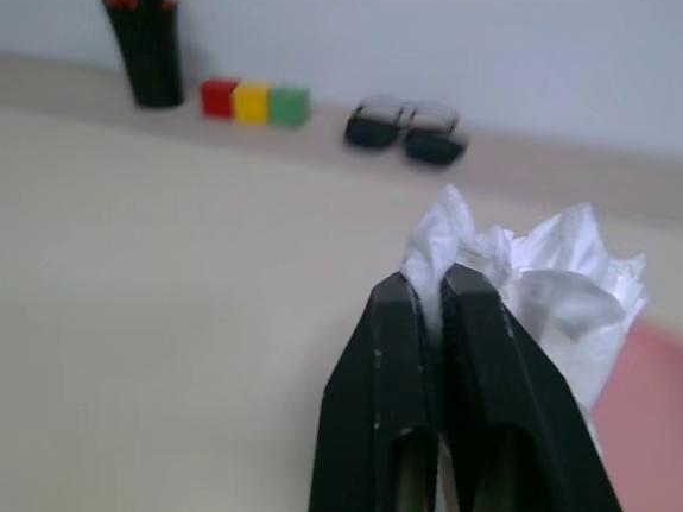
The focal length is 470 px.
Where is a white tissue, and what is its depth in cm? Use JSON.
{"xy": [574, 295], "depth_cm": 10.0}
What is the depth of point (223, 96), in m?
0.575
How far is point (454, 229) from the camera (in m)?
0.099
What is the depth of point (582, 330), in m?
0.098
